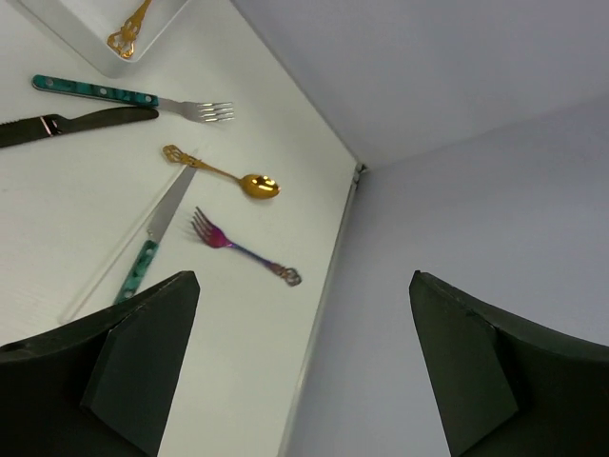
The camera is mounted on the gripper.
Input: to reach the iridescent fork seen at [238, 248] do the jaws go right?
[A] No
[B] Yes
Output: [A] No
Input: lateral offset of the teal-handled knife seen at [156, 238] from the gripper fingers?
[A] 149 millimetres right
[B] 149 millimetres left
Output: [B] 149 millimetres left
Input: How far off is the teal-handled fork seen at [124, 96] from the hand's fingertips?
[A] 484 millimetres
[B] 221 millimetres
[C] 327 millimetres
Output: [C] 327 millimetres
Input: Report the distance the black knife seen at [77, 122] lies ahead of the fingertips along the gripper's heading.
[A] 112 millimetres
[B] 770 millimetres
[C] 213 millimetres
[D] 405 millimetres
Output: [C] 213 millimetres
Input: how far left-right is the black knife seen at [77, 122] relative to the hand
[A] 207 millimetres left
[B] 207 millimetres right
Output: [A] 207 millimetres left
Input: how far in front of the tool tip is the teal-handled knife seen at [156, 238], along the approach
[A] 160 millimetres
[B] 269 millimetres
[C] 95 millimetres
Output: [A] 160 millimetres
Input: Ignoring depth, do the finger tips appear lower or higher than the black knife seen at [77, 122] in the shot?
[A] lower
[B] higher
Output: [A] lower
